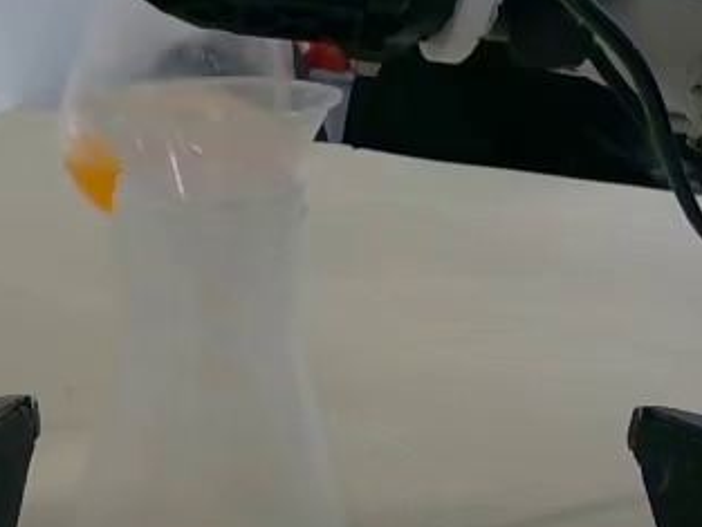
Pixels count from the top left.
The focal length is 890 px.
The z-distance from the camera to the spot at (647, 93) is 255 millimeters.
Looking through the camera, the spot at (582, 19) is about 246 millimeters away.
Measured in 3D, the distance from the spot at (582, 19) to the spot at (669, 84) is 52 millimeters.
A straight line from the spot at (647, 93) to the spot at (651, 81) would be 4 millimeters long.
